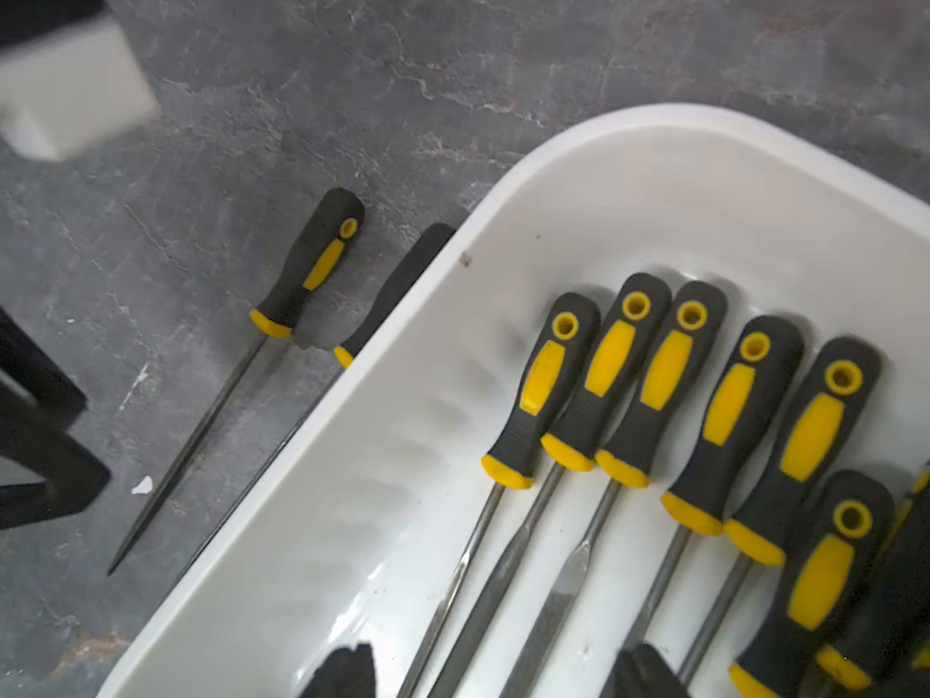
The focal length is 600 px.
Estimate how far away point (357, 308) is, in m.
0.239
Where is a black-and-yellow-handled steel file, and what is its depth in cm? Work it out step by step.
Location: (334, 223)
Endpoints: (143, 533), (352, 193)
Size in pixels = sqrt((352 - 143)^2 + (533 - 193)^2) = 399 px
Physical size ≈ 15.7 cm
Distance = focal length * physical size / size in pixels = 600 * 15.7 / 399 = 23.6 cm
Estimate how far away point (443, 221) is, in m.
0.236
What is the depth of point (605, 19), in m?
0.235
